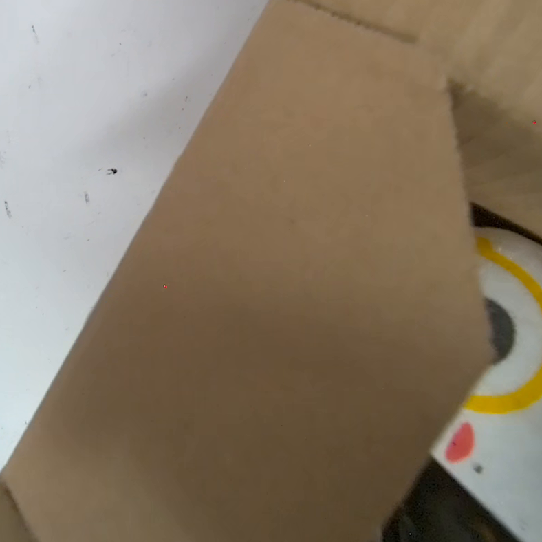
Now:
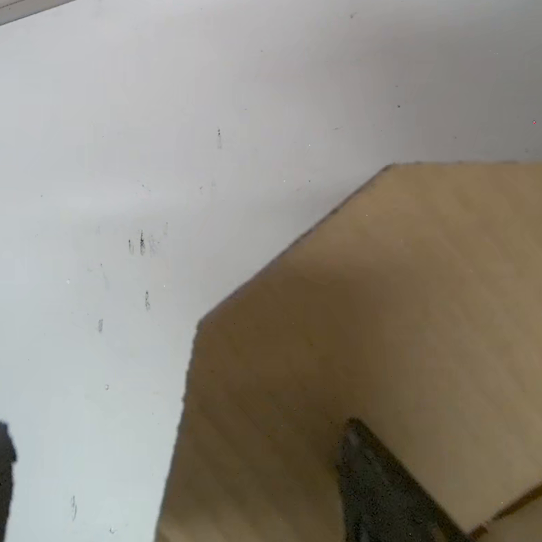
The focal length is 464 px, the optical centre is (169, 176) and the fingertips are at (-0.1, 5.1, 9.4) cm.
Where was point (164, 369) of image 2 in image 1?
[36, 264]
